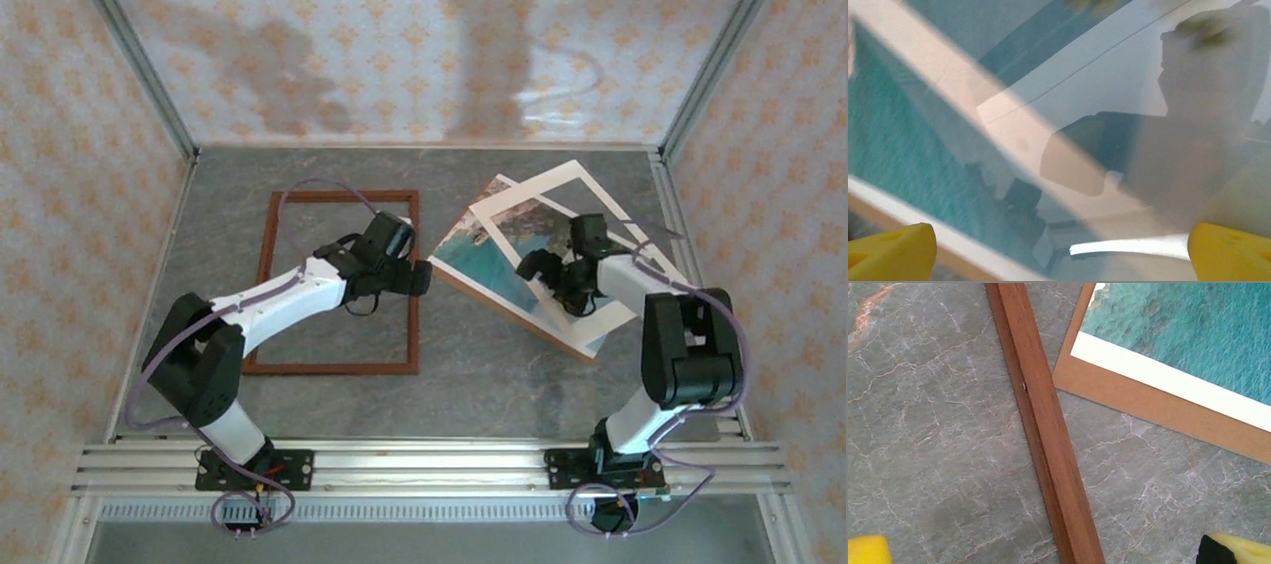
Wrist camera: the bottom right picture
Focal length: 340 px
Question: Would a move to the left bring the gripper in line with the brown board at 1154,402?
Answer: no

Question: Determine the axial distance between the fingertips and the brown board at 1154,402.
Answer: 12.3 cm in the pointing direction.

